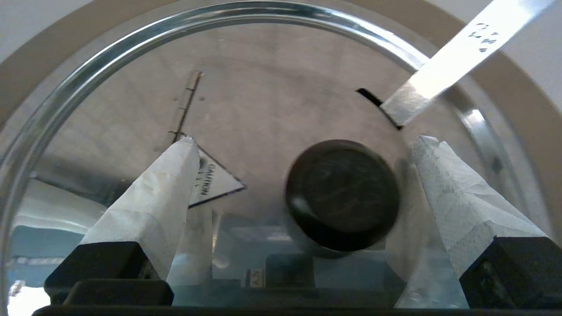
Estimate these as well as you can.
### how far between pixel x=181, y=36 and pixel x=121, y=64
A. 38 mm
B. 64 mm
A

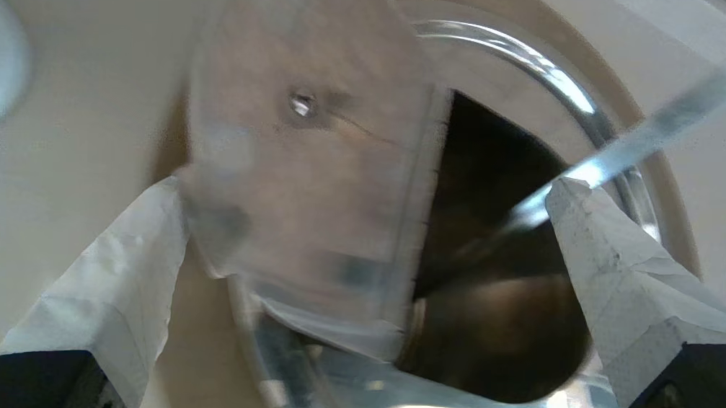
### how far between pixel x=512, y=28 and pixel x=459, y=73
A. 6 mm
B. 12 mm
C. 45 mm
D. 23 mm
C

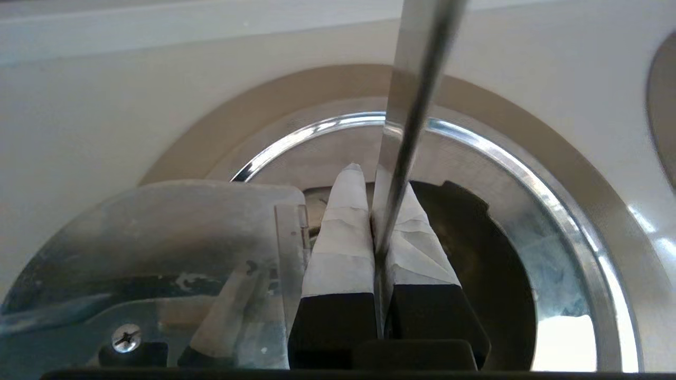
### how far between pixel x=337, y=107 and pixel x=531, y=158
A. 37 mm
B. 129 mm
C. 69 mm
B

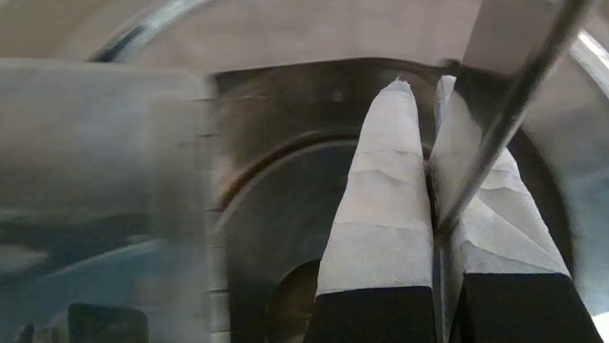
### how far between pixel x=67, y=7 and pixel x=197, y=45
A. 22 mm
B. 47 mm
B

